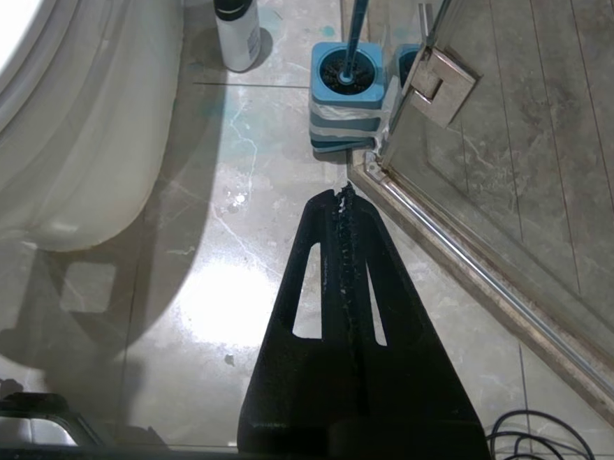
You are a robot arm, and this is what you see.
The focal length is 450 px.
(1) farther from camera: the point at [76, 77] or the point at [41, 316]?
Solution: the point at [41, 316]
(2) Depth of the point at [214, 405] from the viewer?
Solution: 62.2 centimeters
(3) Can you tell how far the point at [38, 154] is from the camera?
Solution: 33.5 centimeters
(4) Is the point at [556, 355] more remote from the camera than the point at [334, 38]? (yes/no)
Solution: no
(5) Estimate how far from the lens the point at [214, 254] is.
Solution: 69.3 centimeters
(6) I'd like to know the distance between the point at [214, 405] and the point at [214, 254].
Solution: 21.7 centimeters
